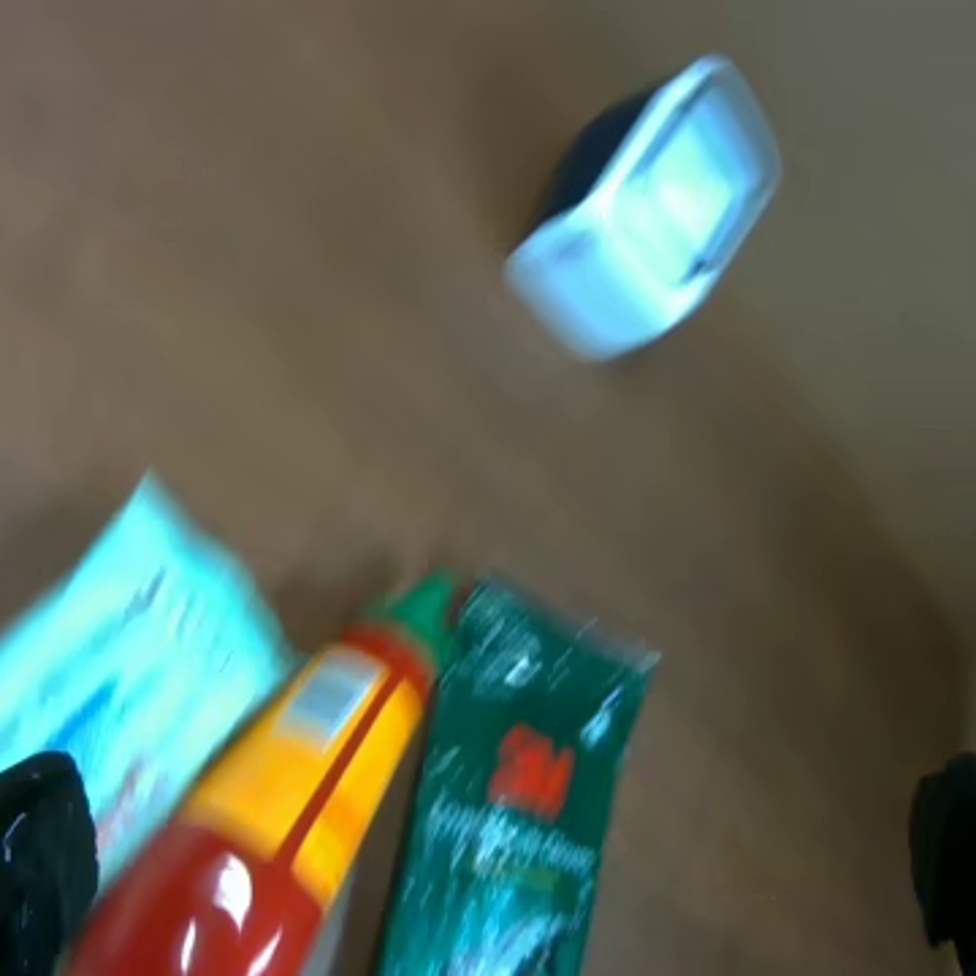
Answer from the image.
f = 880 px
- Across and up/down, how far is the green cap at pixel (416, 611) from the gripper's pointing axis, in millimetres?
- Move the gripper 40 mm to the left and 125 mm down.
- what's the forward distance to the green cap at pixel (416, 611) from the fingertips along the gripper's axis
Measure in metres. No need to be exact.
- Looks like 0.22 m.
